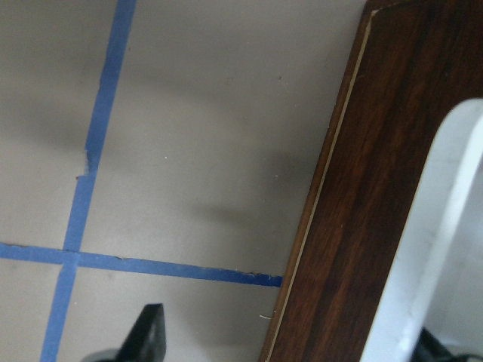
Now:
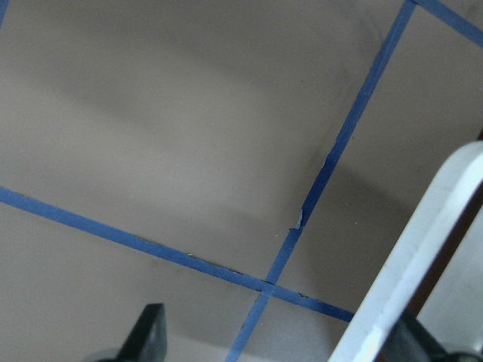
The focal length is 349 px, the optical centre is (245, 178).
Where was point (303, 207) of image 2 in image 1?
[86, 147]
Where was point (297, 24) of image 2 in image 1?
out of view
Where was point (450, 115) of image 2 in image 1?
[248, 10]
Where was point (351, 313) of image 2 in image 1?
[190, 266]
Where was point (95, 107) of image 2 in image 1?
out of view
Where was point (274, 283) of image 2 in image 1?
[77, 250]
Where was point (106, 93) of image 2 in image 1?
out of view
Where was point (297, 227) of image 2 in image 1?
[87, 173]
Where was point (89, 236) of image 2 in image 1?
out of view
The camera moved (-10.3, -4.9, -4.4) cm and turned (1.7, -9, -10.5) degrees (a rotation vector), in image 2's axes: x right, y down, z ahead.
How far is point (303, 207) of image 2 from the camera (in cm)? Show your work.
Same point in image 1: (86, 147)
Lens distortion: small
Corrected for the turn = (86, 147) rotated by (-1.7, 9, 10.5) degrees = (155, 137)
Shift in x = 155 − 303 = -148 px
Pixels from centre = 155 − 245 = -90 px
Depth = (focal length × move right − pixels from centre × move ahead) ÷ shift = (349 × (-10.3) − (-90) × (-4.4)) ÷ (-148) = (-3594.7 − 396) ÷ (-148) = -3990.7 ÷ (-148) = 27.0 cm
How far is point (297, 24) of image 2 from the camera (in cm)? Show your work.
Same point in image 1: out of view, so can't triangulate
Depth by eye ≈ 24.0 cm
